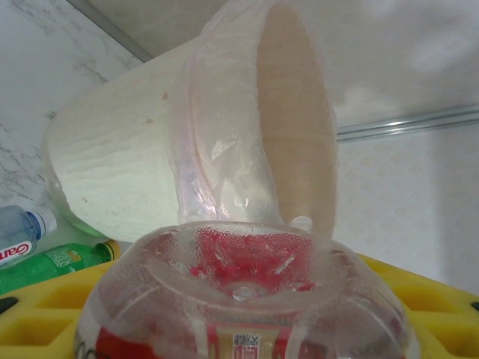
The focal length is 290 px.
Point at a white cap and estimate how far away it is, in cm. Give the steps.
Pixel: (47, 221)
Edge pixels: (38, 207), (50, 232)
Span in the image = √((50 − 38)² + (232 − 207)²) = 28 px
Physical span ≈ 3.2 cm
Distance from the camera = focal length × physical span ÷ span in the image = 290 × 3.2 ÷ 28 = 33.1 cm
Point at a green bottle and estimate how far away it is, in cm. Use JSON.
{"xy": [69, 258], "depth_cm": 31.9}
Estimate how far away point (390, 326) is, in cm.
5.6
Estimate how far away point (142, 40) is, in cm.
52.0
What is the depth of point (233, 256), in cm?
8.8
